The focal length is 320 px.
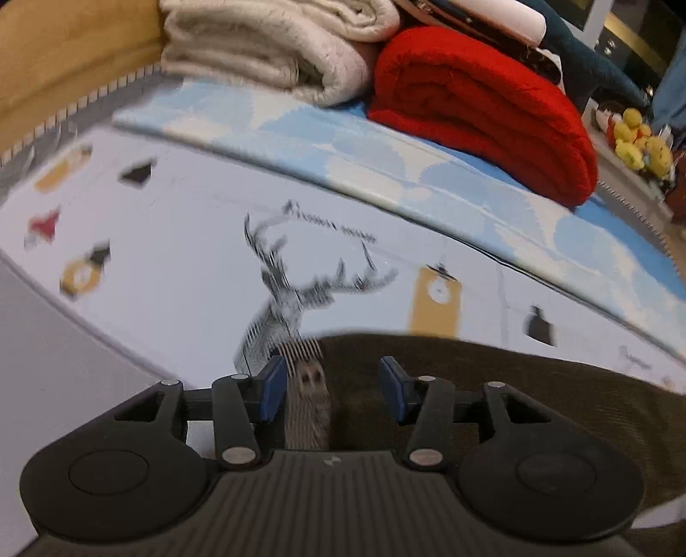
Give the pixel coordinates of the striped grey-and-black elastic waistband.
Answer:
(308, 399)

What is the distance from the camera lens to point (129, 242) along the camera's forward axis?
1.063 feet

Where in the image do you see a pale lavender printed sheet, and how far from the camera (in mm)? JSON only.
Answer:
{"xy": [172, 257], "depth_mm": 326}

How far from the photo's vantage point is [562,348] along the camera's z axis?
0.375 metres

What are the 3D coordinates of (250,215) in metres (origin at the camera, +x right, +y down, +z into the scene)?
(-0.109, -0.093, 0.390)

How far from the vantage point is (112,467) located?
0.047 meters

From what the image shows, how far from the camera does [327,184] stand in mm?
459

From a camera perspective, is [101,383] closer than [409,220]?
Yes

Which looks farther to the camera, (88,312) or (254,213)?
(254,213)

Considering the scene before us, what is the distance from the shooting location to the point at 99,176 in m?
0.376

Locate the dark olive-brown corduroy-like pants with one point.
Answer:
(500,366)

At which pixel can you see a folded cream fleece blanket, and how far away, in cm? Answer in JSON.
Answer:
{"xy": [266, 52], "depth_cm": 54.4}

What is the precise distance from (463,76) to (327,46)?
0.894ft

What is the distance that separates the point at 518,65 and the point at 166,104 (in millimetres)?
764

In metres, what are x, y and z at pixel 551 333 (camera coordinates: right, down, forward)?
(0.314, 0.067, 0.387)

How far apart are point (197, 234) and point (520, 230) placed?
20.96 inches

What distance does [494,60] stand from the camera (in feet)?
1.552

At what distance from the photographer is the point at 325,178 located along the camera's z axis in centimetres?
46.0

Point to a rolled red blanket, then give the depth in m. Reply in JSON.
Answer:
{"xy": [480, 112], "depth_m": 0.538}

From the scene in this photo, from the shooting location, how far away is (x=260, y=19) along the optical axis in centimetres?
47.1

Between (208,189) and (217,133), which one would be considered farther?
(217,133)

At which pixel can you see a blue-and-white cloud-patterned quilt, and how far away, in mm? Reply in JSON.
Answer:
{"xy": [386, 172], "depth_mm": 515}

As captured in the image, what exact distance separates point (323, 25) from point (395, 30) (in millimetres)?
158
